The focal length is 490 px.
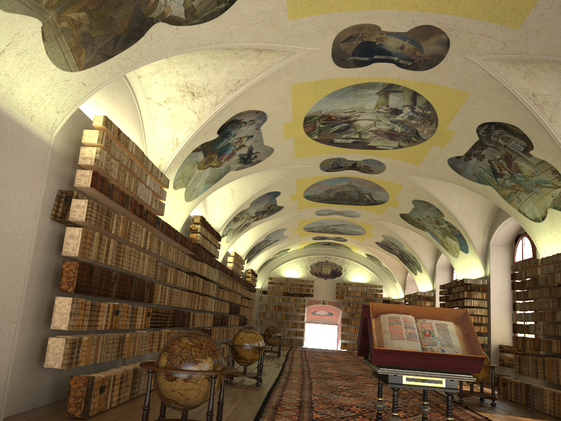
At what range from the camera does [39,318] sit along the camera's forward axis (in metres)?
7.68

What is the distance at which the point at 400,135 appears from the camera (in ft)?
48.1

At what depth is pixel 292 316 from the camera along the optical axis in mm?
35456

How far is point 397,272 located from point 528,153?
22792 millimetres

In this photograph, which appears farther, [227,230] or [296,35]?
[227,230]

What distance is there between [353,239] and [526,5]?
2447 cm

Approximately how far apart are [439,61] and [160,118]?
21.2 feet

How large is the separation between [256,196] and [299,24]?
35.0 ft

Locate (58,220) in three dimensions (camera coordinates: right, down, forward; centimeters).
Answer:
(-358, 1, 785)

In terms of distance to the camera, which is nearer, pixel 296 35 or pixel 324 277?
pixel 296 35

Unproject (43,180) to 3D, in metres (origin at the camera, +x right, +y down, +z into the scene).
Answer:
(-3.60, -0.61, 7.36)

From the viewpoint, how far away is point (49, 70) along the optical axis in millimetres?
6868

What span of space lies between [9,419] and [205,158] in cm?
816

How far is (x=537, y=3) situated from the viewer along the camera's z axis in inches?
322

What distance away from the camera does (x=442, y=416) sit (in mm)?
9733

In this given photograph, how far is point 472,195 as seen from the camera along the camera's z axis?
1793cm

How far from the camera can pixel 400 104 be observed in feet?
41.9

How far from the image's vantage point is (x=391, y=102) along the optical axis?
1274cm

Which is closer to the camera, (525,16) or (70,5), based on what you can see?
(70,5)

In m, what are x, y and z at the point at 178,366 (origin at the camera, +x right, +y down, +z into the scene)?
(-1.25, 1.79, 5.94)

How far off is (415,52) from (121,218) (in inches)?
274

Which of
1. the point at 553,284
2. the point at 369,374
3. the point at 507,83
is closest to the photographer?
the point at 507,83

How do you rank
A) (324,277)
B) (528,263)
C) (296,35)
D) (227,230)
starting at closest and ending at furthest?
(296,35), (528,263), (227,230), (324,277)
